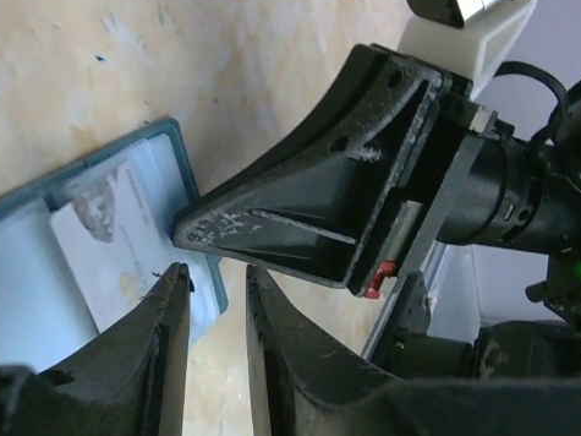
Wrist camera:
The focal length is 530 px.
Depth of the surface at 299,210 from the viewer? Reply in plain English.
23.5 cm from the camera.
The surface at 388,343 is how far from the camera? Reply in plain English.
I'd estimate 47.5 cm.
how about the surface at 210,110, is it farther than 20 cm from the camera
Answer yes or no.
Yes
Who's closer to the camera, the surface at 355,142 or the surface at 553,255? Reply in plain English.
Going with the surface at 355,142.
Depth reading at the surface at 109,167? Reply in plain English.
It's roughly 19.9 cm from the lens.
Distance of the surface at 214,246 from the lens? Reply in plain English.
Maybe 23.2 cm.
